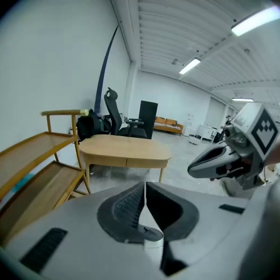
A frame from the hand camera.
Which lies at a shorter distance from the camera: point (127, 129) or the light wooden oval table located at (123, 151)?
light wooden oval table located at (123, 151)
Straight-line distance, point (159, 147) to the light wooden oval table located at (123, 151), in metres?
0.45
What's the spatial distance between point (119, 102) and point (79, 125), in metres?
1.86
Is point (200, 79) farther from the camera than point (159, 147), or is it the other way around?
point (200, 79)
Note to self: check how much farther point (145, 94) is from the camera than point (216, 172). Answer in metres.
3.48
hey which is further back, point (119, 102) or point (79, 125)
point (119, 102)
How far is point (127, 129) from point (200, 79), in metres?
4.21
